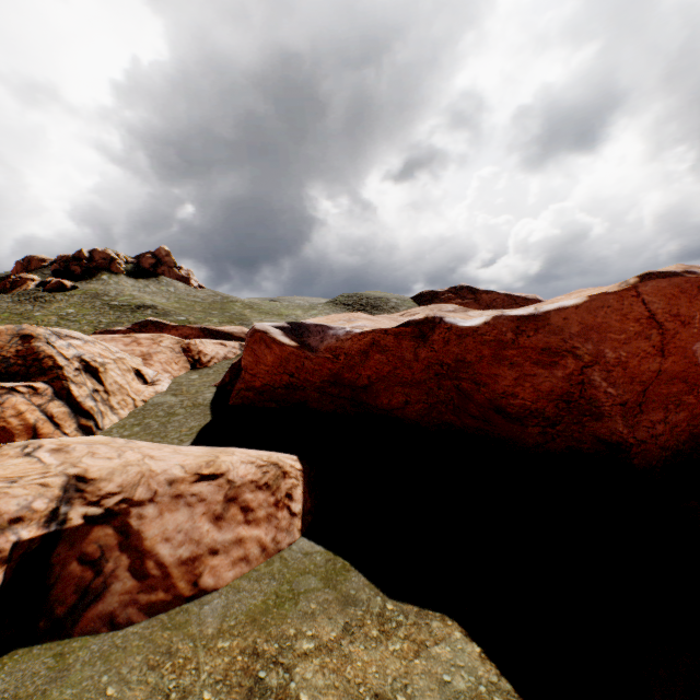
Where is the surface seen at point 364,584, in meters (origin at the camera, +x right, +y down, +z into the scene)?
(0.44, 7.00, 10.44)

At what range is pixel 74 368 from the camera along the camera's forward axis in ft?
66.1

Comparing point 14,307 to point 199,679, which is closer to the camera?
point 199,679

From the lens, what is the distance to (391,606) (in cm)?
977

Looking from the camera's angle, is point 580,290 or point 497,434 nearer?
point 497,434

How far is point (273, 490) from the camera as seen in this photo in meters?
12.9

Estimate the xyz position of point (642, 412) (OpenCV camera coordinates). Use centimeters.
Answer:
(1236, 266, 1479)

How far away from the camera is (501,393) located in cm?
1606

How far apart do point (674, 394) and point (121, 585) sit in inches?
821

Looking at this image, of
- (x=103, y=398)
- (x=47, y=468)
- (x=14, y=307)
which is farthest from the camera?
(x=14, y=307)

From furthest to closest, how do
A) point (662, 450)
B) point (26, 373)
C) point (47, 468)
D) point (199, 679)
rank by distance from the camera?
point (26, 373), point (662, 450), point (47, 468), point (199, 679)

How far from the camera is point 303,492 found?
13531 mm

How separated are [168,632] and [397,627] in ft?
19.5

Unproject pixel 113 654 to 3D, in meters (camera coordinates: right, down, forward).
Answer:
(-5.73, 7.38, 8.48)

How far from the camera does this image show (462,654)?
856 centimetres

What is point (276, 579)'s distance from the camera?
10617mm

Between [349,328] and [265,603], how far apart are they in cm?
1279

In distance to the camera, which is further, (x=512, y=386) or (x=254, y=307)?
(x=254, y=307)

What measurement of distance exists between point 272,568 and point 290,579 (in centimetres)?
73

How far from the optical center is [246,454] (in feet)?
46.0

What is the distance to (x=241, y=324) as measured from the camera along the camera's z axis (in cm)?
4734

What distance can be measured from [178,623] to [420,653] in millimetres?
6311

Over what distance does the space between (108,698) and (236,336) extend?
33026 mm
